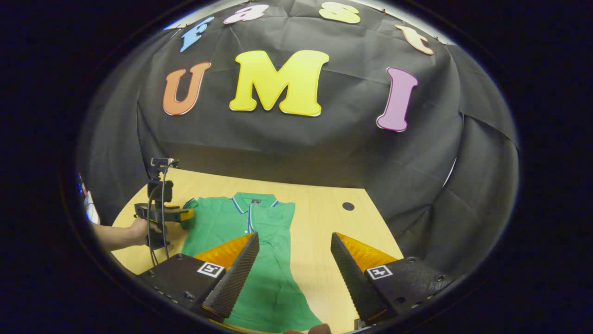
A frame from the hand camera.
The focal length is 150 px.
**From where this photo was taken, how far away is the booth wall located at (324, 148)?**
The depth is 56.3 centimetres.

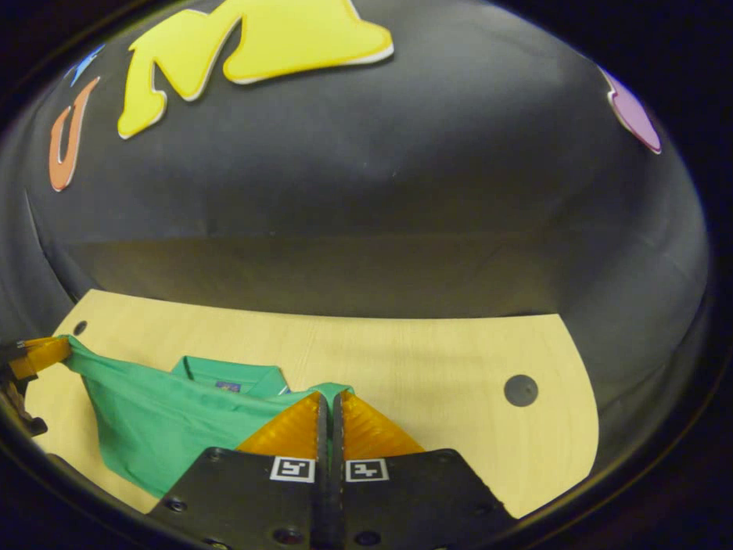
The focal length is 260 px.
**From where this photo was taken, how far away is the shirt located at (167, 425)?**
The depth is 16.7 centimetres.

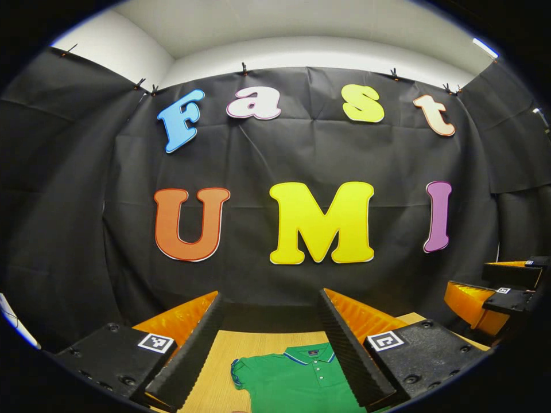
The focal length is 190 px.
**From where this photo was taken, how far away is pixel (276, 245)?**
The depth is 52.9 centimetres.

